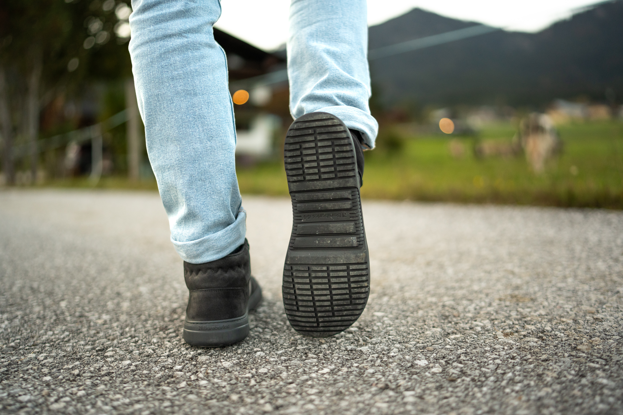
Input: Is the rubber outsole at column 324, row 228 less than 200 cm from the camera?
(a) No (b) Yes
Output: (b)
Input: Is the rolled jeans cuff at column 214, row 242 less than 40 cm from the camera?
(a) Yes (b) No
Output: (b)
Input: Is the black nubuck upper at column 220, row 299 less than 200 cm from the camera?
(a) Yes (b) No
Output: (a)
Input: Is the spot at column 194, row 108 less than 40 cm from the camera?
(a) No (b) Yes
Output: (a)
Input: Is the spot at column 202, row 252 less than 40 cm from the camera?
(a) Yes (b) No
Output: (b)
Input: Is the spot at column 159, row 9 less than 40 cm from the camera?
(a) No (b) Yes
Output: (a)
